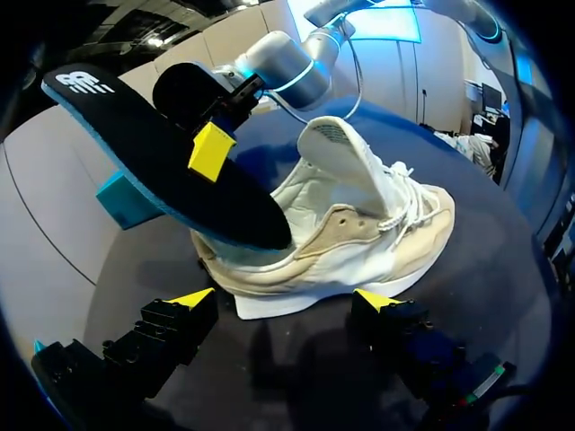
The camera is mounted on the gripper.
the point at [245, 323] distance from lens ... 18cm.
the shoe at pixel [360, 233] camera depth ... 12cm.
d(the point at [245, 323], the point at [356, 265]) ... 13cm.
